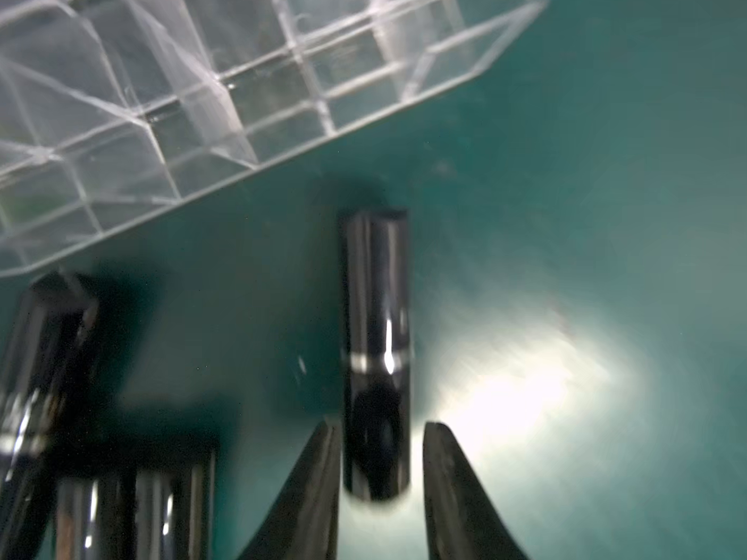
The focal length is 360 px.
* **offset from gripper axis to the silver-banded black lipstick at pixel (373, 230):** Left by 0 cm / up by 5 cm.
